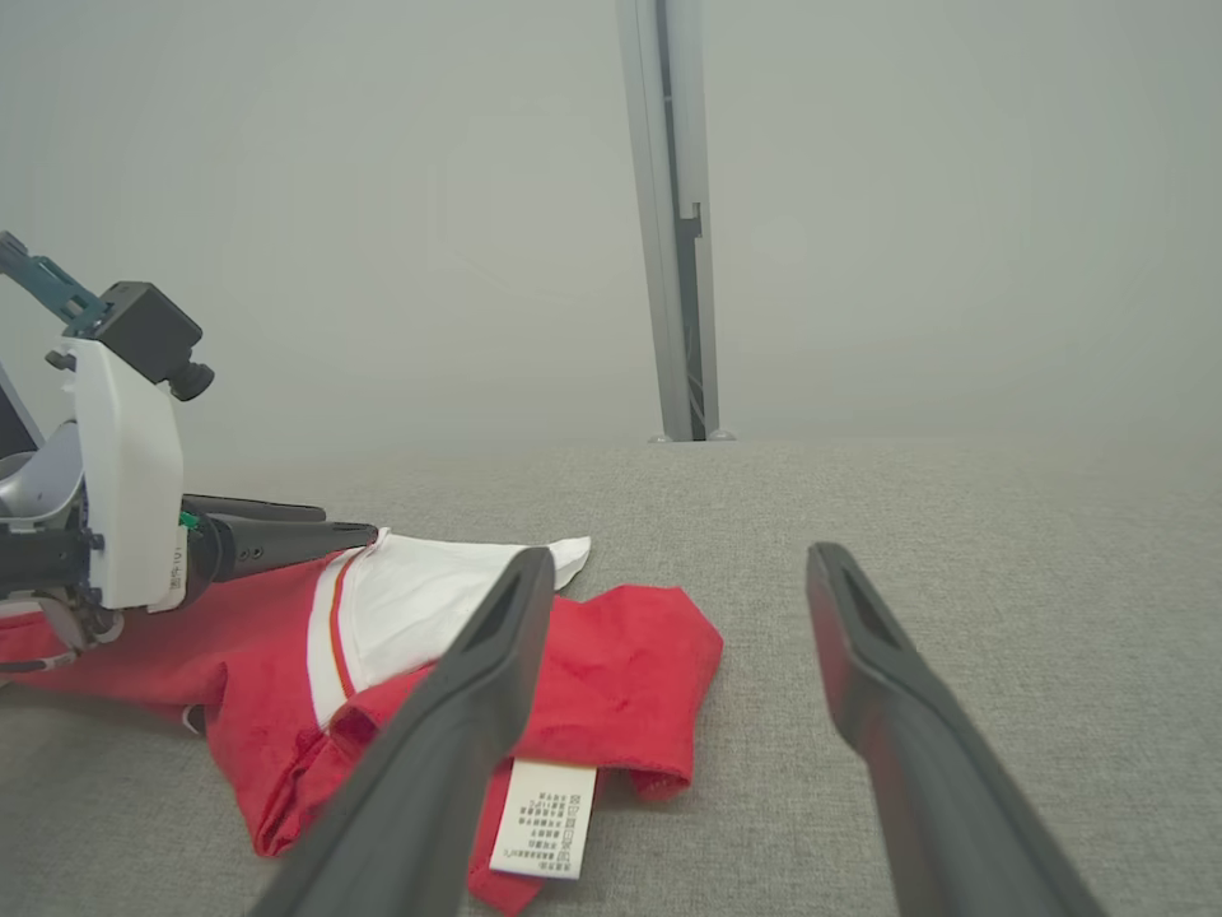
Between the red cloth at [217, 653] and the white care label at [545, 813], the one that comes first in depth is the white care label.
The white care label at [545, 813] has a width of 24 millimetres.
